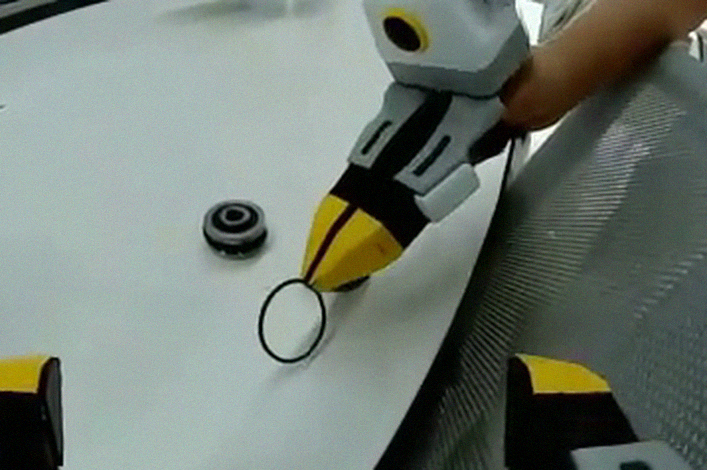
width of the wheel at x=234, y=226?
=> 4.4 cm
